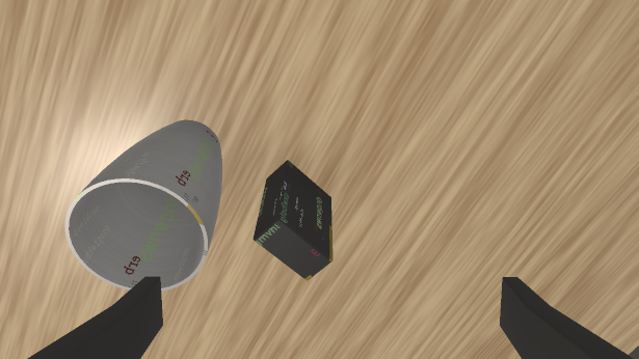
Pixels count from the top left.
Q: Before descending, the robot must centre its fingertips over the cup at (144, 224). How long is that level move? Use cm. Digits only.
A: 7.9
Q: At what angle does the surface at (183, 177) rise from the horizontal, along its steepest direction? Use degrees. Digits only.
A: 88
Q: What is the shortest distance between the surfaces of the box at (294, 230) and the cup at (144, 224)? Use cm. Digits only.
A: 1.9
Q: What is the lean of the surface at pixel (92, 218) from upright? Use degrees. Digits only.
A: 3
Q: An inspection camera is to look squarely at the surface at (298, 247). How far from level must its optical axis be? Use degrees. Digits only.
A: 90
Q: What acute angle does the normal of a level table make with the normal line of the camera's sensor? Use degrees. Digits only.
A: 30
